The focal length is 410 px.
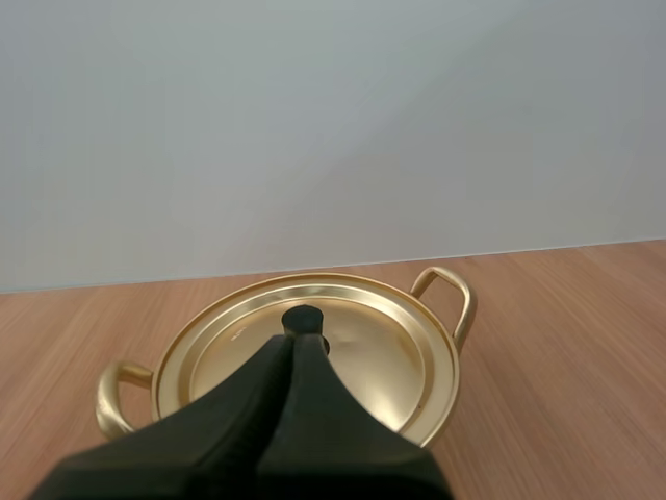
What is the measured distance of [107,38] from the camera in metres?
0.32

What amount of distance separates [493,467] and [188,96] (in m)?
0.36

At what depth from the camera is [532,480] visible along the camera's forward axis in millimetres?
228

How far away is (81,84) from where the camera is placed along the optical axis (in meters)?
0.33

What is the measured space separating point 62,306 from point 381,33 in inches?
15.55

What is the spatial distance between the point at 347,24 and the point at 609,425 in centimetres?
35.0

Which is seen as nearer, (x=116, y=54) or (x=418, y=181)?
(x=116, y=54)

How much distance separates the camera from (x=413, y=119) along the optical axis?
378 millimetres

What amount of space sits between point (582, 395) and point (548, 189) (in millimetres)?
234

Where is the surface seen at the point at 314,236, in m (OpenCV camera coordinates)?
(-0.027, -0.013, 0.429)

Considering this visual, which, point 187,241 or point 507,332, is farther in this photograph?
point 187,241

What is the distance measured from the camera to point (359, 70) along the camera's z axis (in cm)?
35.1

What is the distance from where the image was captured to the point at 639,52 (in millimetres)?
372

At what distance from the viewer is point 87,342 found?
34.9 cm

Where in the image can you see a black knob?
[303,320]

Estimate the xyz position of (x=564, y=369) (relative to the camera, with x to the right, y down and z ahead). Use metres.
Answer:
(0.167, 0.090, 0.299)

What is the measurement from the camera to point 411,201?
421 millimetres
